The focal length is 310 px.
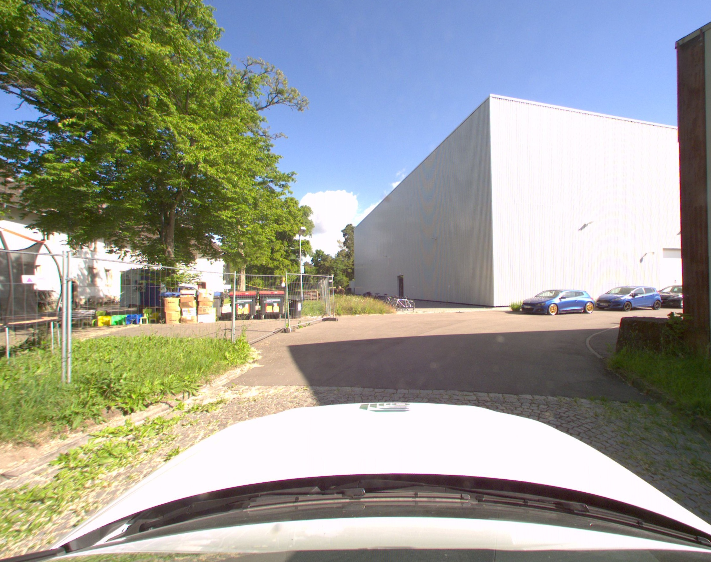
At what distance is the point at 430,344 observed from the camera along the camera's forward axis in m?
7.72

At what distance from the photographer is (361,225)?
201 feet

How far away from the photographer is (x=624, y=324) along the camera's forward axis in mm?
5658

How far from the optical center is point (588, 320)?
13.1 m

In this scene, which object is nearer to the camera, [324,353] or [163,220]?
[324,353]

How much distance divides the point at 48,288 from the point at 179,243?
57.0 ft

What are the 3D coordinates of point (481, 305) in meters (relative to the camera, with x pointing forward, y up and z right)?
(21.94, -1.78, 9.29)

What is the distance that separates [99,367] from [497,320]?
41.7 feet

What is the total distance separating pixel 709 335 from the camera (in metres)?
4.54

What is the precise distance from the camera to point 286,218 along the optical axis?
56.2 ft

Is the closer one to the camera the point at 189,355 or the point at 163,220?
the point at 189,355

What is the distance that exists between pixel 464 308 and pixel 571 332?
10.4 metres

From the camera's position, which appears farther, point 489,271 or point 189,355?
point 489,271

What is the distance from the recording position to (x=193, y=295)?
14995mm

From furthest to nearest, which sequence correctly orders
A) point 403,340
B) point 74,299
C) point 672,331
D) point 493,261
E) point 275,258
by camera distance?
1. point 275,258
2. point 493,261
3. point 403,340
4. point 672,331
5. point 74,299

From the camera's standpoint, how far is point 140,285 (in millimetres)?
20965

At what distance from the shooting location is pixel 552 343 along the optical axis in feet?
25.6

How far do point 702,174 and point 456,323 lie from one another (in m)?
8.20

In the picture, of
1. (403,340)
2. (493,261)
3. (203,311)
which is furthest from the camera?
(493,261)

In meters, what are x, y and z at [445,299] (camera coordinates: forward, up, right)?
(27.14, -1.61, 8.21)

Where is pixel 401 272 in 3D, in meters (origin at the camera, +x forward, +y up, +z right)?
(38.73, 1.02, 5.97)

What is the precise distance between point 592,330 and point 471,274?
1297cm

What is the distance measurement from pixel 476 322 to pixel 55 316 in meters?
12.6
